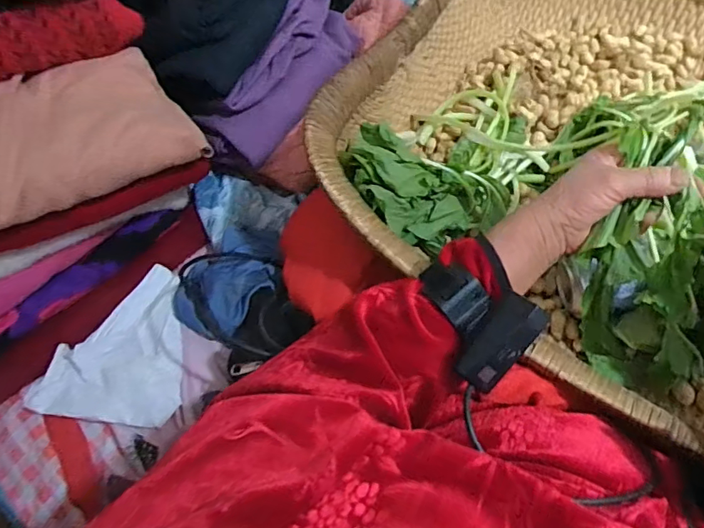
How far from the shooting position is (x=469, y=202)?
507 mm

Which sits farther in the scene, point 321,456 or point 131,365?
point 131,365

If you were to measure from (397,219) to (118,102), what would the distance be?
0.298 meters

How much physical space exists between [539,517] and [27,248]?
0.531 metres

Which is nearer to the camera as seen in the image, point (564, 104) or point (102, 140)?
point (102, 140)

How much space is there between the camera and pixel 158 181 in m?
0.555

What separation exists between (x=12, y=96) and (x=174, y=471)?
436 mm

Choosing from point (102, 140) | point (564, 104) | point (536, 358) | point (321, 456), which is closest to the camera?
point (321, 456)

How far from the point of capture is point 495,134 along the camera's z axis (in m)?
0.541

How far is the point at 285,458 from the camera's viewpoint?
0.873 ft

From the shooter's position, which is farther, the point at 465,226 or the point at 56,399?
the point at 56,399

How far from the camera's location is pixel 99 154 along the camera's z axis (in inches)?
20.07

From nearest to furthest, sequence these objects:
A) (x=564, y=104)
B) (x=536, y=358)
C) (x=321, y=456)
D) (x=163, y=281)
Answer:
(x=321, y=456), (x=536, y=358), (x=564, y=104), (x=163, y=281)

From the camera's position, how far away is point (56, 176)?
502 millimetres

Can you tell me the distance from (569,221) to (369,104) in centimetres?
27.2

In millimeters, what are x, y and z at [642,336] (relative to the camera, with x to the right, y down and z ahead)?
(253, 63, 415)

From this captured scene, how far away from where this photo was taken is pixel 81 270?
61.7 centimetres

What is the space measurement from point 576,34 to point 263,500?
2.248 feet

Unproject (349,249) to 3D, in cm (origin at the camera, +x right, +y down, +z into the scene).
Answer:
(-0.1, -1.5, 50.8)

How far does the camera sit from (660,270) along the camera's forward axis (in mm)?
366

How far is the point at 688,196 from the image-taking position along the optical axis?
34.2cm

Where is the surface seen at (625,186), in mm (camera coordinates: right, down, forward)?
(198, -56, 347)

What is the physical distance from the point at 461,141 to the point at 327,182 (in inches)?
6.92
